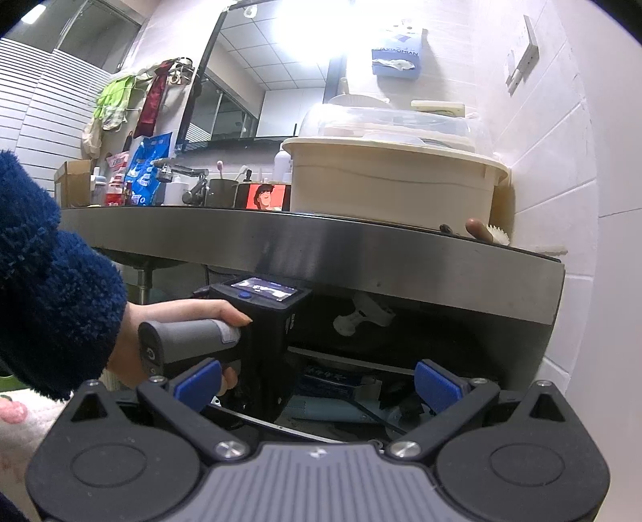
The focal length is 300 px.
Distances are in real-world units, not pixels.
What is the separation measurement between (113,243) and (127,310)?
0.299 meters

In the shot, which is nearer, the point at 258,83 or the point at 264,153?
the point at 264,153

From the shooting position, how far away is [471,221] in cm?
29.8

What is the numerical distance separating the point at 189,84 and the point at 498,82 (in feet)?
3.658

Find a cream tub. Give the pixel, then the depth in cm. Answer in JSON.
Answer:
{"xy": [393, 181], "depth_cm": 49.1}

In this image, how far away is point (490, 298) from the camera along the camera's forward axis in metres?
0.283

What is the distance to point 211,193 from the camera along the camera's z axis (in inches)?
33.21

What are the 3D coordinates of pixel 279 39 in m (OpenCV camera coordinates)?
(-0.321, -2.045, 1.730)

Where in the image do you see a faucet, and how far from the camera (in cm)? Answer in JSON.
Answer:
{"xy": [194, 195], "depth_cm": 82.2}

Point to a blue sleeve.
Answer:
(80,308)

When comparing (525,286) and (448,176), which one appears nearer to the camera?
(525,286)

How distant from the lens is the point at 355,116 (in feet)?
1.712

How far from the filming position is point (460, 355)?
1.467ft

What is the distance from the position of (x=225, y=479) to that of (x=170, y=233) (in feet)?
1.310

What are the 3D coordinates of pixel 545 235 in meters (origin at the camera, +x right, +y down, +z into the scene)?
(0.304, -0.079, 0.312)

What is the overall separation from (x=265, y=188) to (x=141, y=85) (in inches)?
38.66

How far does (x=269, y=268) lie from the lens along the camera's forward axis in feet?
1.130

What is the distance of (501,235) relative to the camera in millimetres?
383

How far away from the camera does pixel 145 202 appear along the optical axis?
0.867 m

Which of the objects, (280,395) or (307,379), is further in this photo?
(307,379)

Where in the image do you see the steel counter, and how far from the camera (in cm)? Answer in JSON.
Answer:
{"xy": [321, 245], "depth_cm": 32.3}
